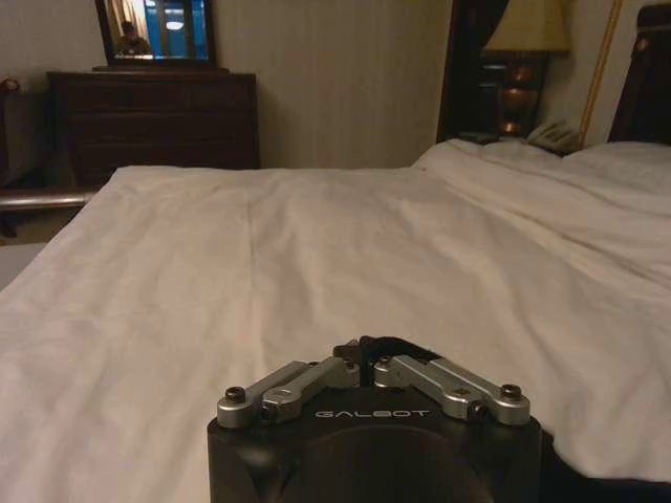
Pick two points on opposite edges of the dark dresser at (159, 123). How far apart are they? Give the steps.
True size: about 114.1 cm
Edges: (58, 129), (256, 119)
Size in the image = sqrt((256 - 58)^2 + (129 - 119)^2) = 198 px
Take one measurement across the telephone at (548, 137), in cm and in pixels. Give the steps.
True size: about 22.8 cm
Edges: (528, 137), (578, 137)
Size in the image = 578 - 528 = 50 px
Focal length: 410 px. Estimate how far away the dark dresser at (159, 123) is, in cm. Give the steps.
Distance = focal length * true size / size in the image = 410 * 114.1 / 198 = 236.3 cm
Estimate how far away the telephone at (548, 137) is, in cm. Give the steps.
Distance = focal length * true size / size in the image = 410 * 22.8 / 50 = 187.0 cm
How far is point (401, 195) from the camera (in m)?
1.149
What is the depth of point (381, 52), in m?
3.086
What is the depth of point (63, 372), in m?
0.471
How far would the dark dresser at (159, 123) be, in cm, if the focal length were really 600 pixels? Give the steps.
Distance = focal length * true size / size in the image = 600 * 114.1 / 198 = 345.8 cm
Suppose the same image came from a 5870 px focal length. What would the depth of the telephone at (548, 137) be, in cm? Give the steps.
Distance = focal length * true size / size in the image = 5870 * 22.8 / 50 = 2676.7 cm
